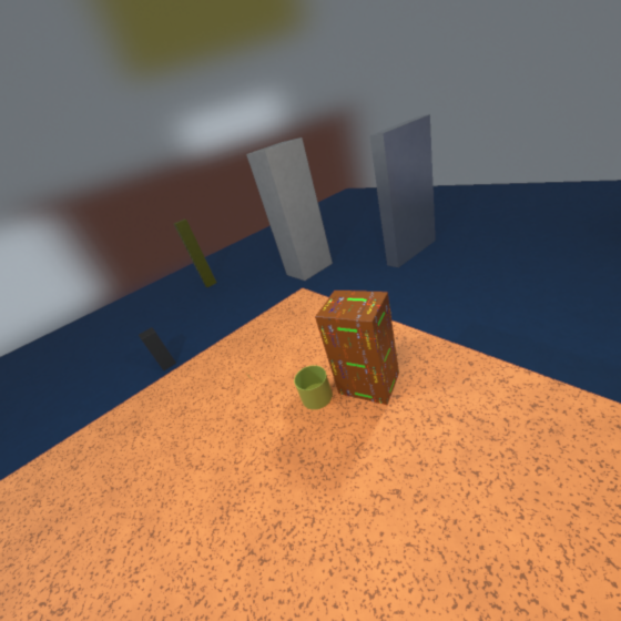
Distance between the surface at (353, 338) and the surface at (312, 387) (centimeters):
21
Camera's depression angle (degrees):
31
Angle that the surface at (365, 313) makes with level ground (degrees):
0
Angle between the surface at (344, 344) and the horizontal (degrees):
90
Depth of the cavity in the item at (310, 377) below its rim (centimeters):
6
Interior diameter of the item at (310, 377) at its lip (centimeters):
7
